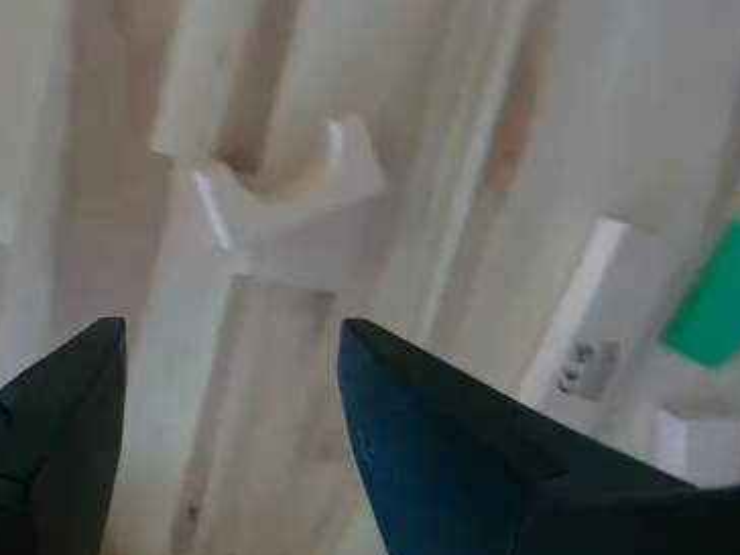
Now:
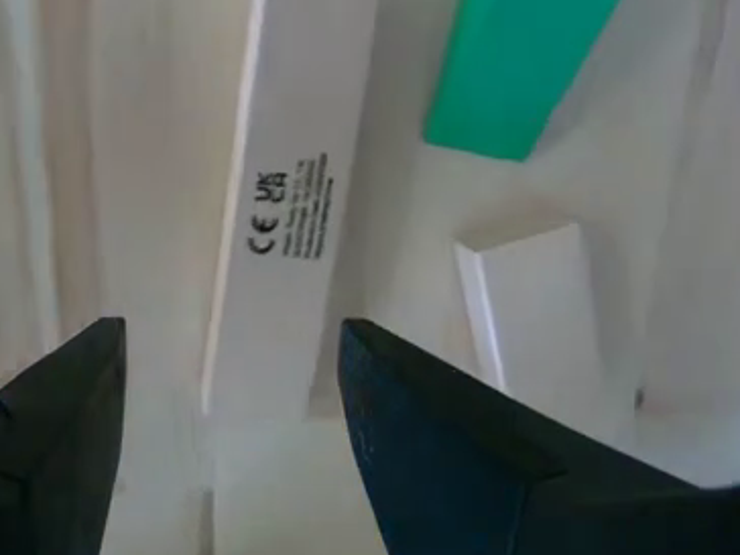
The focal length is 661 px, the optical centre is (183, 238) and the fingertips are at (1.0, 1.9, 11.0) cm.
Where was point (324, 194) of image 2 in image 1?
[611, 365]
